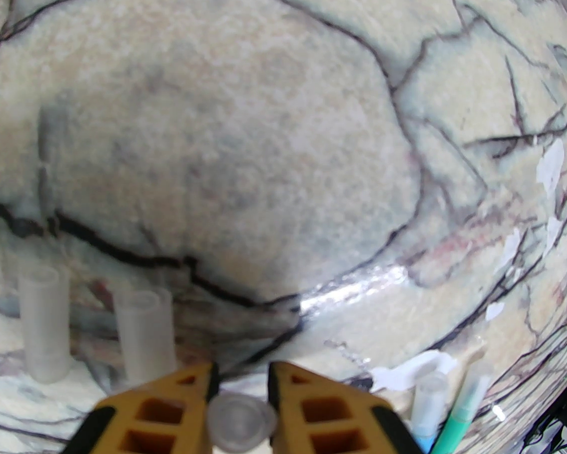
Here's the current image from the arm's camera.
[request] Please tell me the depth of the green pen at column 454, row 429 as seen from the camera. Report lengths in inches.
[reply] 5.5 inches from the camera.
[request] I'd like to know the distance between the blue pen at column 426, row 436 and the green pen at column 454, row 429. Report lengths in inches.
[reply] They're about 1.3 inches apart.
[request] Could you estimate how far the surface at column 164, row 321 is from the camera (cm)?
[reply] Looks like 8.3 centimetres.
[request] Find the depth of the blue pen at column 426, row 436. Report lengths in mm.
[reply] The depth is 125 millimetres.
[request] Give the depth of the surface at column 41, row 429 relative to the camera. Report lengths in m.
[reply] Its depth is about 0.090 metres.
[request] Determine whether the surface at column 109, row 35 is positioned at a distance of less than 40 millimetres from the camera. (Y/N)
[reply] N
